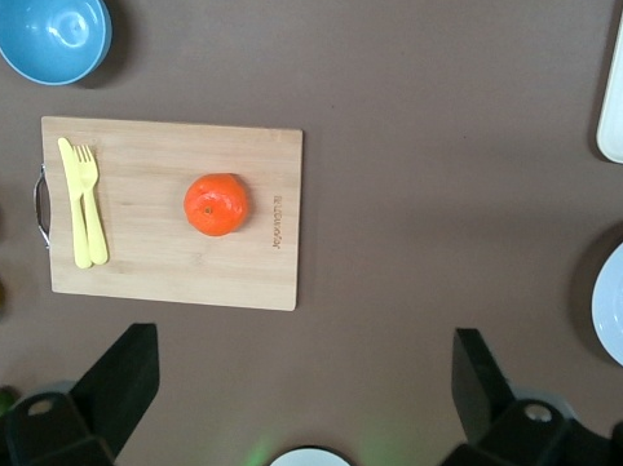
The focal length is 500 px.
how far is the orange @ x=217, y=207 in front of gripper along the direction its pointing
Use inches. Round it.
Looks like 16in.
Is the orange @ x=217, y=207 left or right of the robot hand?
Left.
